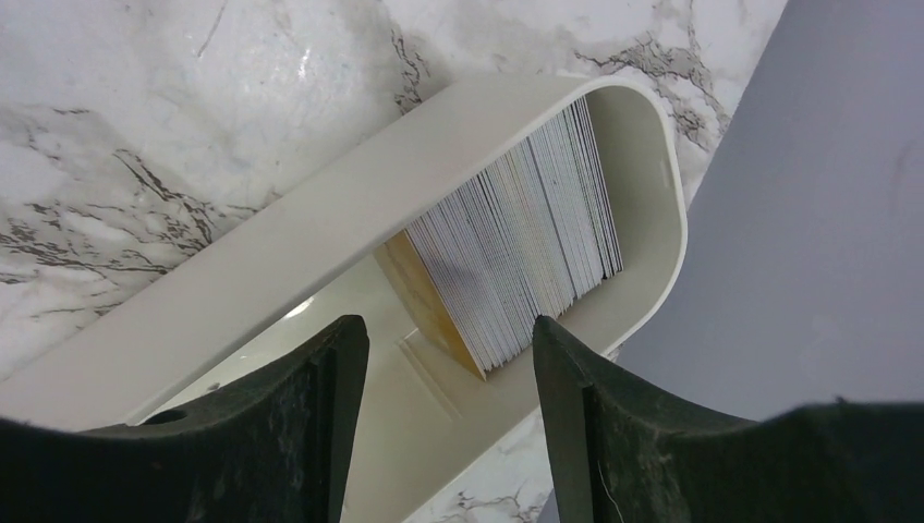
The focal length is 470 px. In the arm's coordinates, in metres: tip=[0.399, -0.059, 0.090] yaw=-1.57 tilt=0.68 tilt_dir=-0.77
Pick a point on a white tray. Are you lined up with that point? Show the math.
White tray: at (328, 233)
Going straight down, the gripper lands at: (389, 268)
Gap right in the picture ≈ -0.029 m
Gap up in the picture ≈ 0.031 m
Picture right, in the arm's axes = (cos(yaw), sin(yaw)) = (cos(-1.57), sin(-1.57)) = (0.001, -1.000)
Picture up, in the arm's axes = (-sin(yaw), cos(yaw)) = (1.000, 0.001)
Move = gap right · picture right + gap up · picture up = -0.029 · (0.001, -1.000) + 0.031 · (1.000, 0.001) = (0.031, 0.029) m
New position = tip + move = (0.399, -0.059) + (0.031, 0.029) = (0.430, -0.030) m
Distance to move = √(0.031² + 0.029²) = 0.042 m
Lined up (within 0.02 m)? 0.042 ≥ 0.02, so no
